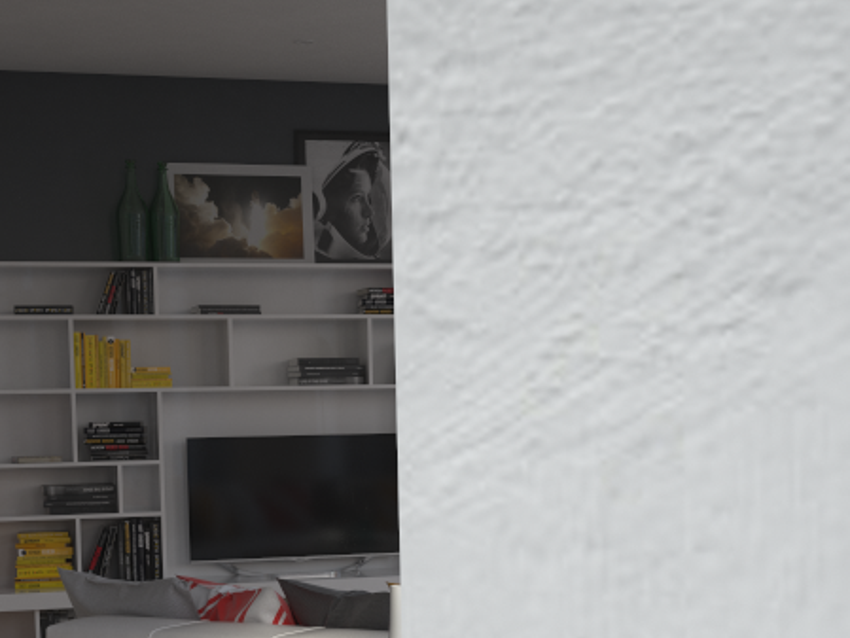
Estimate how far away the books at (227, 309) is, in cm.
832.3
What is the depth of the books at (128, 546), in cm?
826.0
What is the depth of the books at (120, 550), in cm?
824.7
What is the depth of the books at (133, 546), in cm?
827.2
